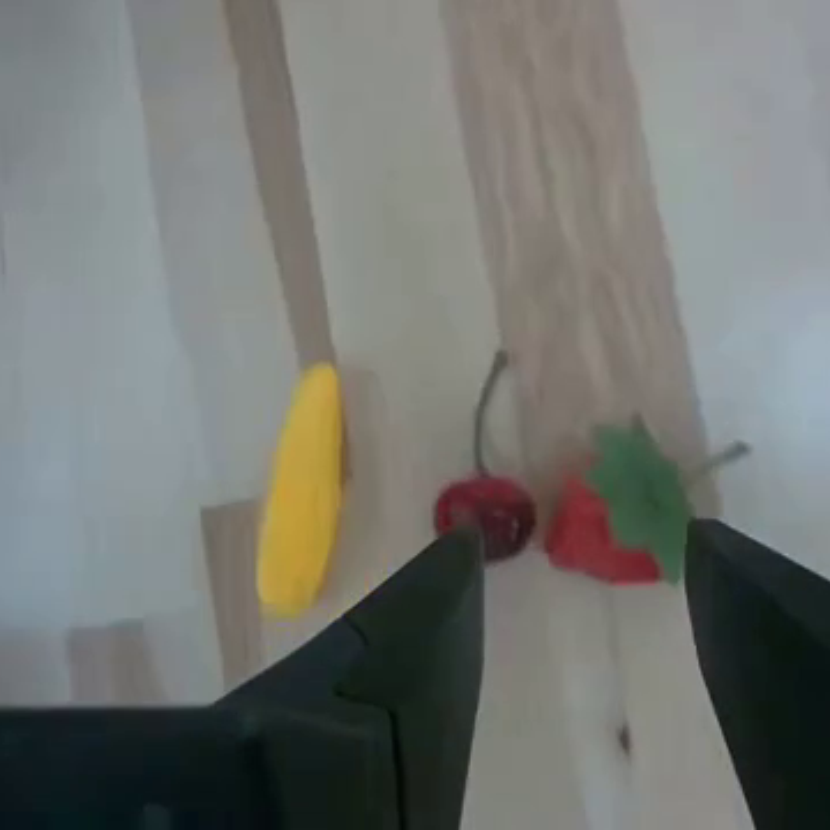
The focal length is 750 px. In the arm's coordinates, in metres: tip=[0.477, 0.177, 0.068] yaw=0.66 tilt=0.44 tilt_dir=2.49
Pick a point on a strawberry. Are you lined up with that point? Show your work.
Strawberry: pixel (616, 519)
Where the gripper would land: (593, 520)
Gap right in the image ≈ 0.005 m
Gap up in the image ≈ 0.000 m
Image right, in the arm's axes = (cos(yaw), sin(yaw)) = (cos(0.66), sin(0.66)) = (0.790, 0.613)
Image up, in the arm's axes = (-sin(yaw), cos(yaw)) = (-0.613, 0.790)
Move = gap right · image right + gap up · image up = 0.005 · (0.790, 0.613) + 0.000 · (-0.613, 0.790) = (0.004, 0.003) m
Goal = tip + move = (0.477, 0.177) + (0.004, 0.003) = (0.481, 0.180) m
Length of the move = √(0.004² + 0.003²) = 0.005 m
Lined up (within 0.02 m)? 0.005 < 0.02, so yes
